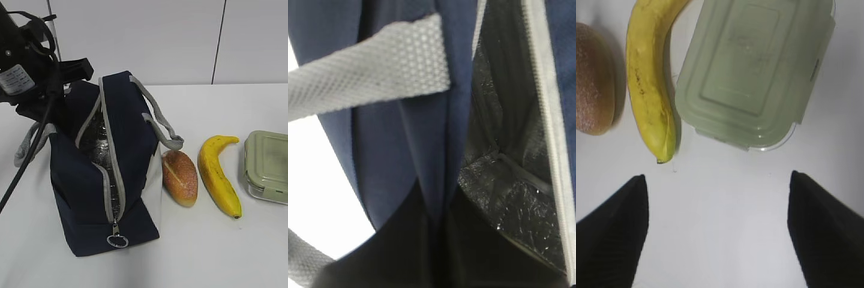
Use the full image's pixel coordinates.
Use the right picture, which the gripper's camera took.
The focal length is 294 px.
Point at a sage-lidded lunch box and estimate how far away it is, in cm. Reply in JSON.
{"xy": [758, 69], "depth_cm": 22.7}
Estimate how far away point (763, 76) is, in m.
0.23
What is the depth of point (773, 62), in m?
0.23
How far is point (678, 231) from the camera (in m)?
0.30
